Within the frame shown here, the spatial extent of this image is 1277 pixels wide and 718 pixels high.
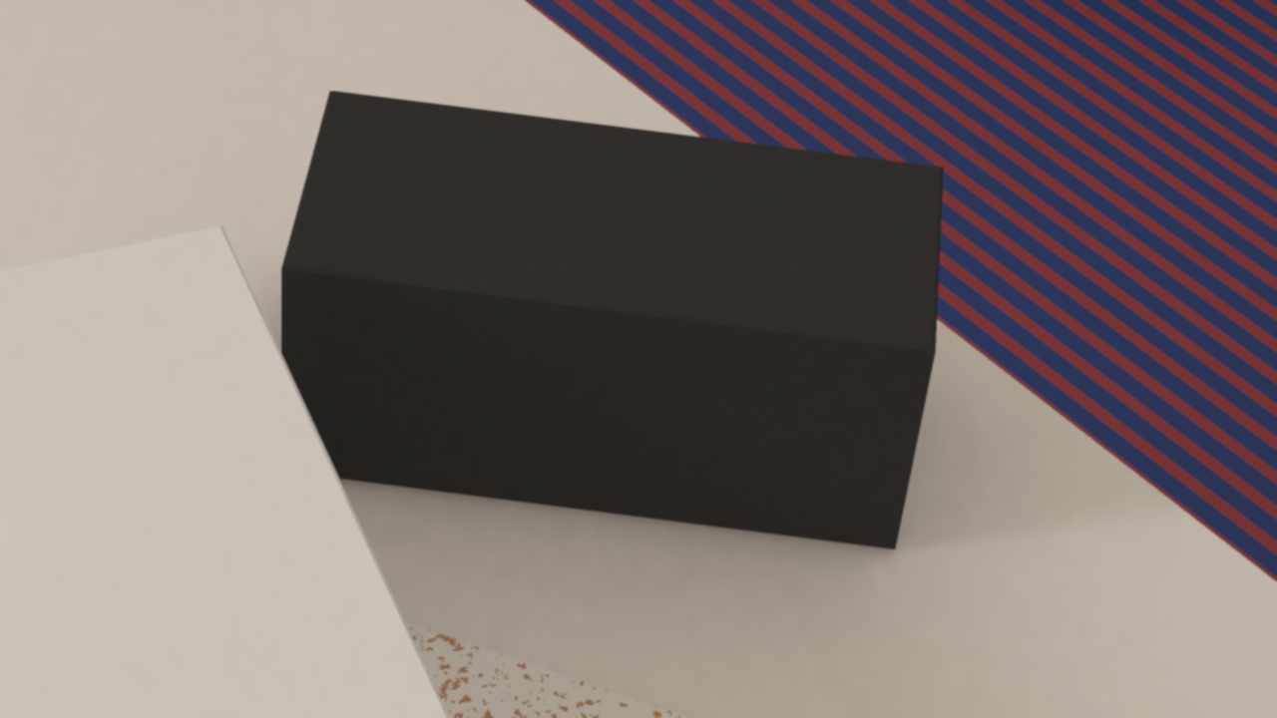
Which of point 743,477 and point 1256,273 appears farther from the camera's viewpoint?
point 1256,273

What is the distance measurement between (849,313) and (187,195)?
18.4 cm

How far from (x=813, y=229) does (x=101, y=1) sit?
22.8 cm

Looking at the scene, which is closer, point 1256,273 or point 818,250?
point 818,250

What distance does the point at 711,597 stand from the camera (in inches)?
26.14

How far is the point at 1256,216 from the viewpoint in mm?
1780

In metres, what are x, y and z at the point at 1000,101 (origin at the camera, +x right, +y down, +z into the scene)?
(0.212, -0.151, 1.837)

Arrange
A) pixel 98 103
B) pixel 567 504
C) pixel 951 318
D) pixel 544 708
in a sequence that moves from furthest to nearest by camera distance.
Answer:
pixel 951 318 → pixel 98 103 → pixel 567 504 → pixel 544 708

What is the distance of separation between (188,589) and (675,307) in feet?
0.44

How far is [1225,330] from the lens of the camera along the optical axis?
170.9cm

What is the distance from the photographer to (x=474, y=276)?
0.64 metres

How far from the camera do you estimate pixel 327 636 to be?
0.55m

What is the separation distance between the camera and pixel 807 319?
2.095ft

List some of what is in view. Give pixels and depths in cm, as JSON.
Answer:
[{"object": "box", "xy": [614, 317], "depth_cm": 63.8}]

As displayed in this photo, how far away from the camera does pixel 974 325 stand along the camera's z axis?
66.75 inches

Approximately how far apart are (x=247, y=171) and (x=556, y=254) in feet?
0.43

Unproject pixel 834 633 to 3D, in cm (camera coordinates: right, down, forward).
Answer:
(4.1, 5.8, 65.9)

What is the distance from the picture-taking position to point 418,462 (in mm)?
673
